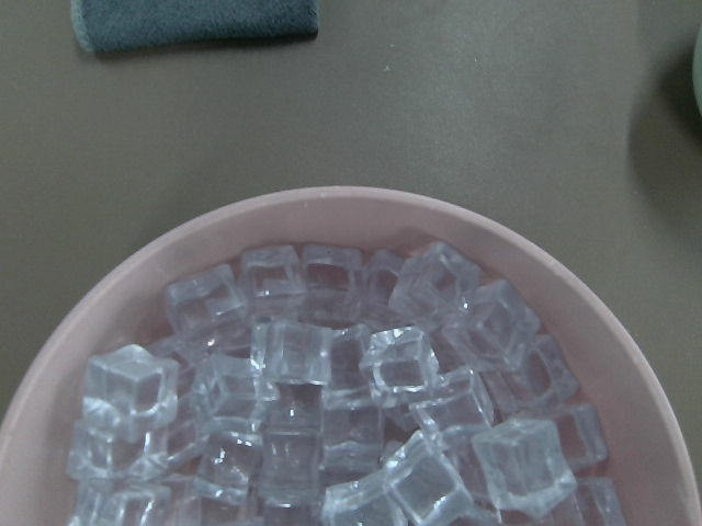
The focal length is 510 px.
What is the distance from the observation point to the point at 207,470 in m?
0.18

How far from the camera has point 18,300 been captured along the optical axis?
24.5cm

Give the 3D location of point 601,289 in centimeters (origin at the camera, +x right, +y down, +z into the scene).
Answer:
(12.2, 1.4, 24.8)

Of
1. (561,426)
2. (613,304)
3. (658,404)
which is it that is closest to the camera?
(658,404)

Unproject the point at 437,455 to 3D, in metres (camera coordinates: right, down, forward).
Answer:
(0.029, 0.066, 0.173)

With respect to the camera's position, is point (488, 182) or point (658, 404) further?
point (488, 182)

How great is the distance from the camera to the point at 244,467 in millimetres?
185

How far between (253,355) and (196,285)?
3.2cm

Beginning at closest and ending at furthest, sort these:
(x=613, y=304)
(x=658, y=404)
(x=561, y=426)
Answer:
(x=658, y=404)
(x=561, y=426)
(x=613, y=304)

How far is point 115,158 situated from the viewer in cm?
25.5

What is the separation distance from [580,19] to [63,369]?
0.29 metres

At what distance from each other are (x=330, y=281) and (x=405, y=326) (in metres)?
0.03

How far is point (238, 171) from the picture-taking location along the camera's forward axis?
0.26 m

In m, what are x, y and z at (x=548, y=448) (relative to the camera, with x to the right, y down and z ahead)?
(0.064, 0.061, 0.164)

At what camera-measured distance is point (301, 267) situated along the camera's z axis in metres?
0.18

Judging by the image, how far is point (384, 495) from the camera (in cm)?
17.2

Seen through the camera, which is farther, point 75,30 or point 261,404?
point 75,30

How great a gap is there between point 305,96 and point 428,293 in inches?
5.38

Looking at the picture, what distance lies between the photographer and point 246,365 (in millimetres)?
181

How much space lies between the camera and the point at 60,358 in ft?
0.48

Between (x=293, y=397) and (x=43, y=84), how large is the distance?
210 millimetres

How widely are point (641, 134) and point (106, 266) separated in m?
0.28
